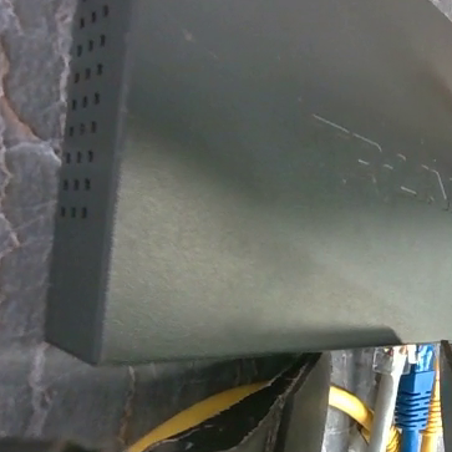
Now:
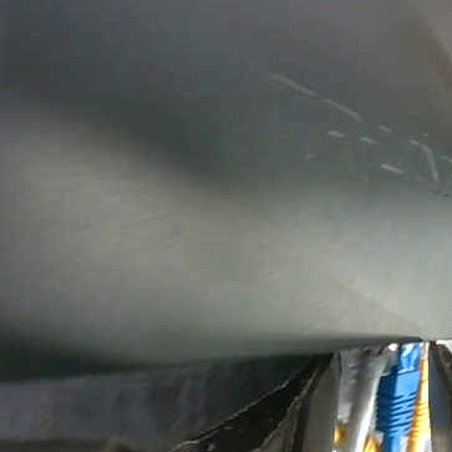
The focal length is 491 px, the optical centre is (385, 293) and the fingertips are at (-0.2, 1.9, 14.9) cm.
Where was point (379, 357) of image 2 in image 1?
[399, 357]
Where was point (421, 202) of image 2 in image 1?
[433, 218]
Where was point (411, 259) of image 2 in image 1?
[426, 268]
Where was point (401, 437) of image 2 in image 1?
[418, 433]
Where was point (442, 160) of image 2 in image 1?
[450, 181]
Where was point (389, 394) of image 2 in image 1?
[408, 391]
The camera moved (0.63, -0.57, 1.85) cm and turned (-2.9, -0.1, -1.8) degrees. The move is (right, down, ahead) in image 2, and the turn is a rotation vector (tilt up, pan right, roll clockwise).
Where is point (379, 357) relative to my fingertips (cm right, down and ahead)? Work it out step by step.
Same point in image 1: (399, 357)
Lens distortion: small
Without the rotation = (399, 357) rotated by (2.9, 0.1, 1.8) degrees = (398, 332)
Disparity in y = 332 − 357 = -25 px
Pixels from centre = 332 − 293 = 39 px
Depth = (focal length × move down − pixels from centre × move ahead) ÷ disparity = (491 × (-0.57) − 39 × 1.85) ÷ (-25) = (-279.87 − 72.15) ÷ (-25) = -352.02 ÷ (-25) = 14.1 cm
Right of the camera = (x − centre x) × depth ÷ focal length = (379 − 385) × 14.1 ÷ 491 = -0.2 cm
Down from the camera = (y − centre y) × depth ÷ focal length = (357 − 293) × 14.1 ÷ 491 = 1.8 cm
From the fingertips = (right, down, depth) − fingertips = (-0.2, 1.8, 14.1) − (-0.2, 1.9, 14.9) = (0.0, -0.1, -0.8) cm
Is that point where the fingertips would close? yes
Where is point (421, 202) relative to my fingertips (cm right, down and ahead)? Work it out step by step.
Same point in image 1: (433, 218)
Lens distortion: small
Without the rotation = (433, 218) rotated by (2.9, 0.1, 1.8) degrees = (437, 194)
Disparity in x = 437 − 421 = 16 px
Pixels from centre = 437 − 385 = 52 px
Depth = (focal length × move right − pixels from centre × move ahead) ÷ disparity = (491 × 0.63 − 52 × 1.85) ÷ 16 = (309.33 − 96.2) ÷ 16 = 213.13 ÷ 16 = 13.3 cm
Right of the camera = (x − centre x) × depth ÷ focal length = (421 − 385) × 13.3 ÷ 491 = 1.0 cm
Down from the camera = (y − centre y) × depth ÷ focal length = (202 − 293) × 13.3 ÷ 491 = -2.5 cm
From the fingertips = (right, down, depth) − fingertips = (1.0, -2.5, 13.3) − (-0.2, 1.9, 14.9) = (1.2, -4.4, -1.6) cm
Is that point where the fingertips would close? no
